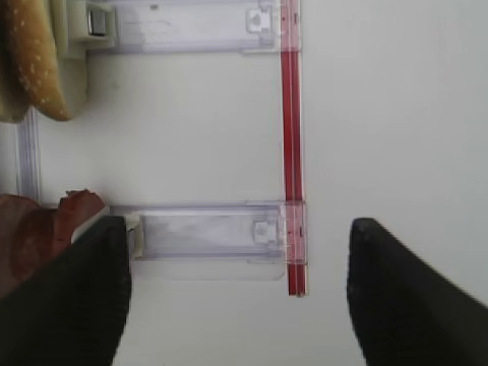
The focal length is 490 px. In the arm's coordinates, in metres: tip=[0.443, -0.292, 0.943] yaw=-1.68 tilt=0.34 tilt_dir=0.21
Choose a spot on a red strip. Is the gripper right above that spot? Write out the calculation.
Red strip: at (290, 101)
Where the gripper would land: (269, 155)
Offset right in the image ≈ 0.012 m
Offset up in the image ≈ 0.032 m
Image right, in the arm's axes = (cos(yaw), sin(yaw)) = (cos(-1.68), sin(-1.68)) = (-0.109, -0.994)
Image up, in the arm's axes = (-sin(yaw), cos(yaw)) = (0.994, -0.109)
Move = offset right × image right + offset up × image up = 0.012 × (-0.109, -0.994) + 0.032 × (0.994, -0.109) = (0.031, -0.015) m
New position = tip + move = (0.443, -0.292) + (0.031, -0.015) = (0.474, -0.307) m
Distance to move = √(0.031² + (-0.015)²) = 0.034 m
Lined up (within 0.02 m)? 0.034 ≥ 0.02, so no
